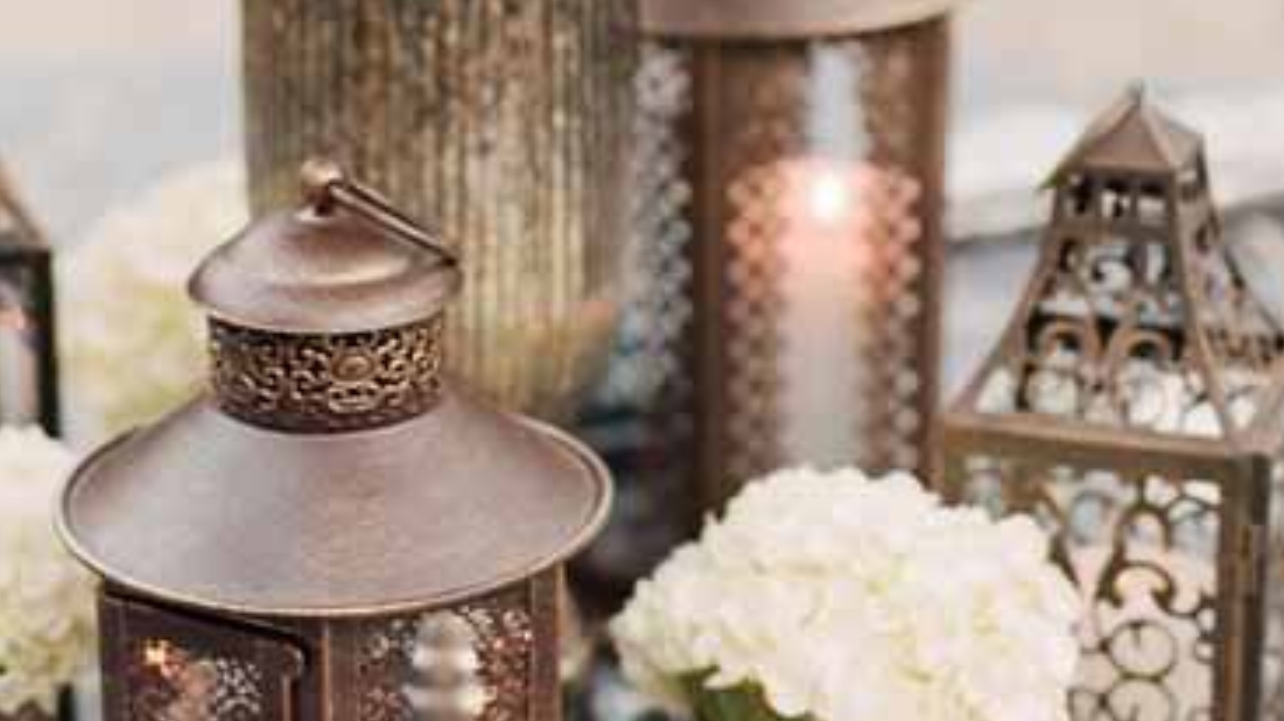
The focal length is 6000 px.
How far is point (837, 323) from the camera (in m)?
1.699
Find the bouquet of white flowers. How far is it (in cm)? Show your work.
Position in the image: (862, 635)
Endpoints: (631, 600), (1072, 670)
Span in pixels = √((1072 − 631)² + (670 − 600)²) = 447 px
Real span ≈ 11.0 cm
Depth = focal length × real span / span in pixels = 6000 × 11.0 / 447 = 147.7 cm
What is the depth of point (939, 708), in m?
1.465
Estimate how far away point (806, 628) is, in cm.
147.8
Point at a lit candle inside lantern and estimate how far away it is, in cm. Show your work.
Position in the image: (827, 302)
Endpoints: (823, 470), (830, 159)
Span in pixels = √((830 − 823)² + (470 − 159)²) = 311 px
Real span ≈ 8.8 cm
Depth = focal length × real span / span in pixels = 6000 × 8.8 / 311 = 169.8 cm
